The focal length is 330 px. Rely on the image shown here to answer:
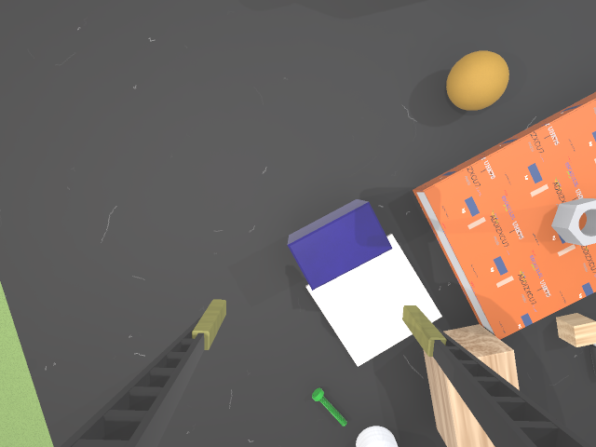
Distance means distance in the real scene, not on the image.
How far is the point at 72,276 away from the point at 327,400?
0.843ft

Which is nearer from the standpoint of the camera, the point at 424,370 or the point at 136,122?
the point at 136,122

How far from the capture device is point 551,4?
0.887 feet

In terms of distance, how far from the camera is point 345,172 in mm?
285

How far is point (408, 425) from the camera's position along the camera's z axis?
31.3 centimetres

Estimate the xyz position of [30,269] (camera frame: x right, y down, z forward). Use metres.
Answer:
(-0.239, 0.041, 0.294)

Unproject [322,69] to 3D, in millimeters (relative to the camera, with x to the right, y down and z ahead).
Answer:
(21, -129, 276)

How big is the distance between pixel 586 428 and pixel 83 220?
503 mm

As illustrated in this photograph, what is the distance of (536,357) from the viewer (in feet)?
1.002

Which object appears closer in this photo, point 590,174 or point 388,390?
point 590,174

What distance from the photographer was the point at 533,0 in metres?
0.270

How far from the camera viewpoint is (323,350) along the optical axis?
30.4 centimetres

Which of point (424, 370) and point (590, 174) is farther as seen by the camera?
point (424, 370)

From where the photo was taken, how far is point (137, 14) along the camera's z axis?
0.270 m

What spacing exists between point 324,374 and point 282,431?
0.069 m

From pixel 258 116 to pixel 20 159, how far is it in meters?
0.207

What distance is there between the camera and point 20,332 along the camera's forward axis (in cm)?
30.1
